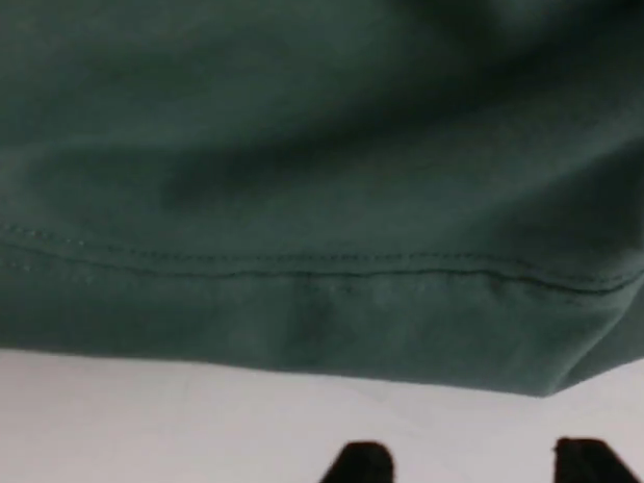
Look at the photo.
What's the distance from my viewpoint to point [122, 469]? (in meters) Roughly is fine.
It's about 0.21 m away.
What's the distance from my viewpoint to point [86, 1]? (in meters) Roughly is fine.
It's about 0.17 m away.
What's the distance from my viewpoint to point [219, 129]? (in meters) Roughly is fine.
It's about 0.19 m away.
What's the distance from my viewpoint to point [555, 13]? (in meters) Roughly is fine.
It's about 0.18 m away.
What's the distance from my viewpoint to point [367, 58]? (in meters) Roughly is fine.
It's about 0.18 m away.
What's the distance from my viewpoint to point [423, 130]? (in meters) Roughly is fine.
It's about 0.18 m away.
